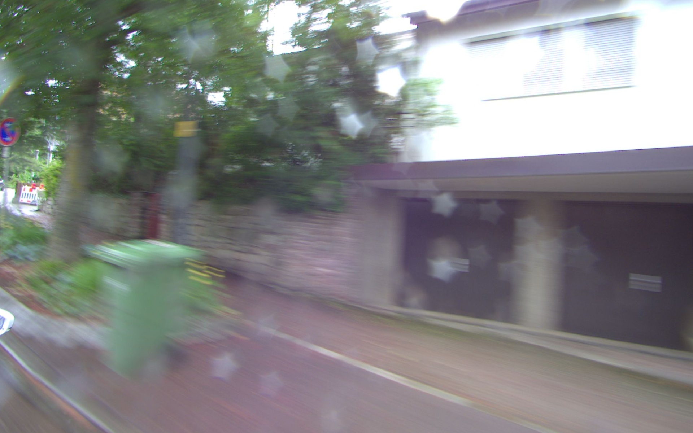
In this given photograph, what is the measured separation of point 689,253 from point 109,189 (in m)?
18.3

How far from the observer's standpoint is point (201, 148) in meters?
8.56

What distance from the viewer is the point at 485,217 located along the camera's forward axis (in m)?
7.11

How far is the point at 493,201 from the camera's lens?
710cm

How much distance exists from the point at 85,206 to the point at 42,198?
16511mm

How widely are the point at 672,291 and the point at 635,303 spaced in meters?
0.54

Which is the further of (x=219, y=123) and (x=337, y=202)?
(x=219, y=123)

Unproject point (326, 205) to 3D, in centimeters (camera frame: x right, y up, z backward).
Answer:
(-46, 43, -772)

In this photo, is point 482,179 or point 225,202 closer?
point 482,179

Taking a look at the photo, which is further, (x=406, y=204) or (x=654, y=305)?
(x=406, y=204)

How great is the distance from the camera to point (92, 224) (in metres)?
13.4

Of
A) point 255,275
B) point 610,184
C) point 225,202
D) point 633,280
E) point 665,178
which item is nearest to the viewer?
point 665,178

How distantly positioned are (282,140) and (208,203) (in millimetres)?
2619

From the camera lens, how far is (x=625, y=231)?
6.14m

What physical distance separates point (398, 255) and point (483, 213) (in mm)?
1977

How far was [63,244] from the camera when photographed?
5.47m

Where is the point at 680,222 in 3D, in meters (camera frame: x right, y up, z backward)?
(5.43, 0.05, -5.81)

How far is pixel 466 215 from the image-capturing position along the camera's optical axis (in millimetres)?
7253

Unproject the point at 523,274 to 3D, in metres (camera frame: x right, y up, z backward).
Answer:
(3.36, -0.89, -6.81)

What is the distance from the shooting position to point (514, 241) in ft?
22.6

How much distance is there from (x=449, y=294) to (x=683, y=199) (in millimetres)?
4146

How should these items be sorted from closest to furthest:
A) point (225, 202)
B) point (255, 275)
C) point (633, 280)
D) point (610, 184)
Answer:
1. point (610, 184)
2. point (633, 280)
3. point (255, 275)
4. point (225, 202)

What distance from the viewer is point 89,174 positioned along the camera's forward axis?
5646 mm
